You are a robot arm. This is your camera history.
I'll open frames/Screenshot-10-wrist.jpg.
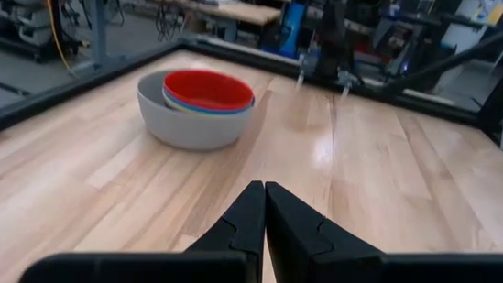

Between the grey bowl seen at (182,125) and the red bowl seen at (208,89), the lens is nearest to the grey bowl.
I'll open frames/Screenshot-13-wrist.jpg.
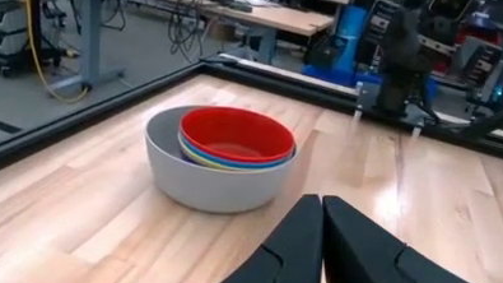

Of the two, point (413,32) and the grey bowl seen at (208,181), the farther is point (413,32).
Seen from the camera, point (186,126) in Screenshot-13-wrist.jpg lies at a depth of forty-three centimetres.
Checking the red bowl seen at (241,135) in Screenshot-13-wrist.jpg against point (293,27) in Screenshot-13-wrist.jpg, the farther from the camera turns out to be point (293,27) in Screenshot-13-wrist.jpg.
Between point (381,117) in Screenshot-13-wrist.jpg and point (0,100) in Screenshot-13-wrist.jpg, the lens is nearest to point (381,117) in Screenshot-13-wrist.jpg.
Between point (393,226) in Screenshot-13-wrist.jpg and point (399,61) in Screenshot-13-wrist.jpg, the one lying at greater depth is point (399,61) in Screenshot-13-wrist.jpg.
